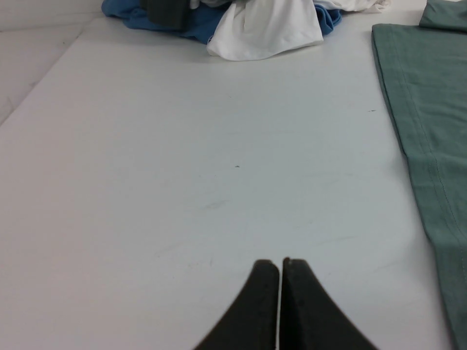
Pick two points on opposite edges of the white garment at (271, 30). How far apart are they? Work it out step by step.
Physical span ≈ 12.9 cm
Opposite edges: (215, 30), (320, 30)
Span in pixels = 320 - 215 = 105 px
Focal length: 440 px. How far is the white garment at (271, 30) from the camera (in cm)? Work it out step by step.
Distance from the camera = focal length × physical span / span in pixels = 440 × 12.9 / 105 = 54.1 cm
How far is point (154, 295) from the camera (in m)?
0.28
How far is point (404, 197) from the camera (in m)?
0.33
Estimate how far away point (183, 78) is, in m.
0.52
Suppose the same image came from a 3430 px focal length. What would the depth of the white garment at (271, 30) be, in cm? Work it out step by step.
Distance from the camera = focal length × physical span / span in pixels = 3430 × 12.9 / 105 = 421.4 cm
